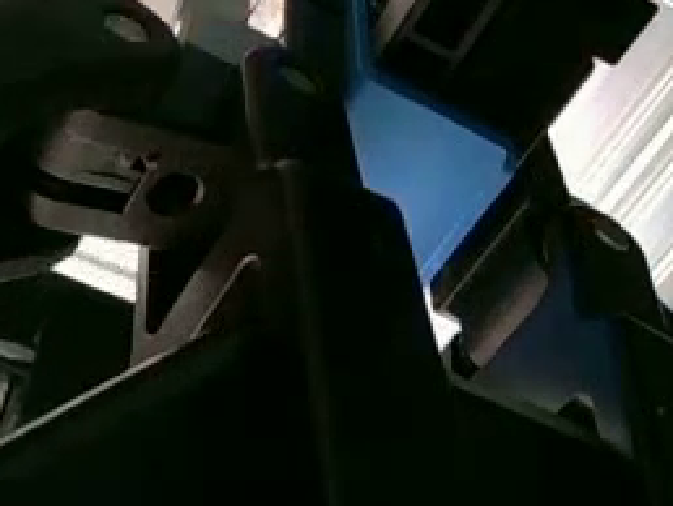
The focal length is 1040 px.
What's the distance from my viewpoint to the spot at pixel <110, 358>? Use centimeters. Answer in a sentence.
Measured from the camera, the spot at pixel <110, 358> is 150.9 cm away.
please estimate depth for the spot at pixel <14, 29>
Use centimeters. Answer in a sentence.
From the viewpoint of this photo, the spot at pixel <14, 29> is 9.7 cm away.
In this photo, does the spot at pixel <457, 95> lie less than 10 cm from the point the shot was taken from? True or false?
false
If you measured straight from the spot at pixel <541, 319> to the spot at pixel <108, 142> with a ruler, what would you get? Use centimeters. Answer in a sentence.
The actual distance between the spot at pixel <541, 319> and the spot at pixel <108, 142> is close to 5.3 cm.
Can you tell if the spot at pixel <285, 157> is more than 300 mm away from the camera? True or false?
false
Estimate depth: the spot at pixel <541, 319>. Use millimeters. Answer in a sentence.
The camera sees the spot at pixel <541, 319> at a depth of 121 mm.
